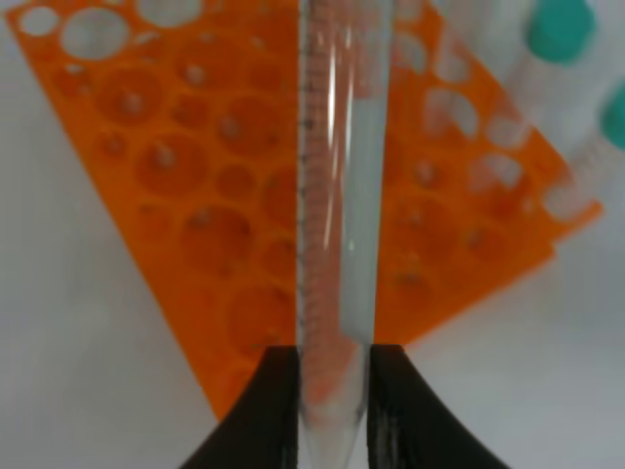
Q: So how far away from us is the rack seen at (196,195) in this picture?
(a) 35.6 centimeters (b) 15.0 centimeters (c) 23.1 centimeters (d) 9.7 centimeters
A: c
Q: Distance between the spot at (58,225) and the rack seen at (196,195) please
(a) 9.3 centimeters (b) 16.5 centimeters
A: a
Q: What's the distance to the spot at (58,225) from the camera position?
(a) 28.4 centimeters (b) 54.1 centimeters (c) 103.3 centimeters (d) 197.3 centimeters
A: a
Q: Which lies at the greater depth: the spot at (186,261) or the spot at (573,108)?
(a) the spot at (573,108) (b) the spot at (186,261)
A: a
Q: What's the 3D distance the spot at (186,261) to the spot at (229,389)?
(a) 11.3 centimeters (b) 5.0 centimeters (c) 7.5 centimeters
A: b
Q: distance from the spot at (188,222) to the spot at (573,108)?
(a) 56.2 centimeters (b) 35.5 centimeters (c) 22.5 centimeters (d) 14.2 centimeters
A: c
